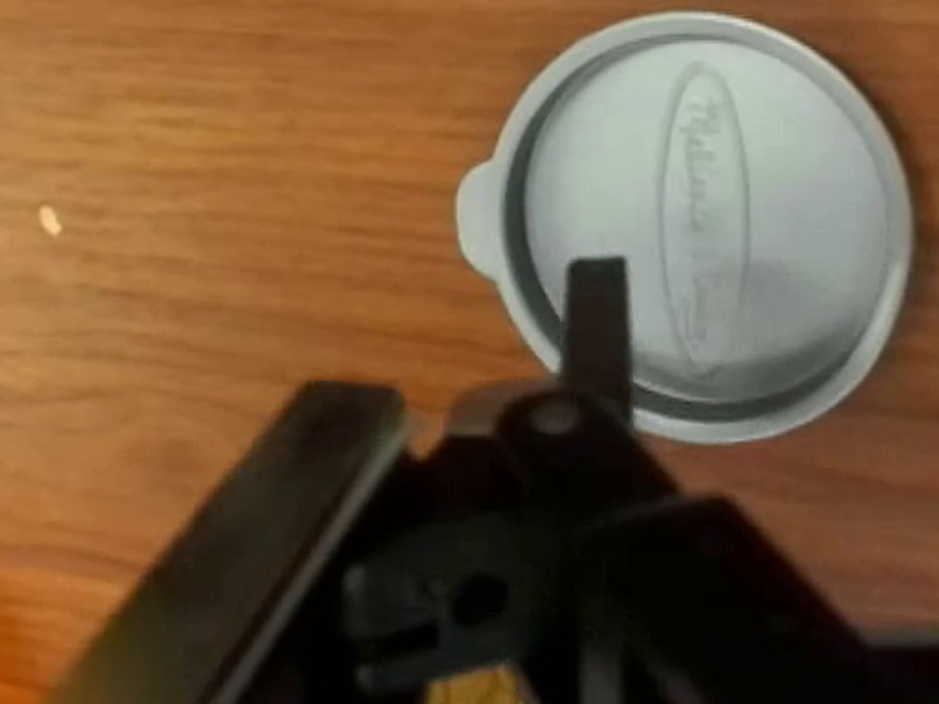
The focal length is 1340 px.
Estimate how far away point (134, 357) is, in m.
0.245
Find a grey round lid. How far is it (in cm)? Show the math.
Pixel: (694, 156)
Edge pixels: (521, 97), (882, 348)
Span in the image = √((882 − 521)² + (348 − 97)²) = 440 px
Actual span ≈ 6.6 cm
Depth = focal length × actual span ÷ span in the image = 1340 × 6.6 ÷ 440 = 20.1 cm
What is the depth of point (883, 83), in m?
0.195
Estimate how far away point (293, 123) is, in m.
0.225
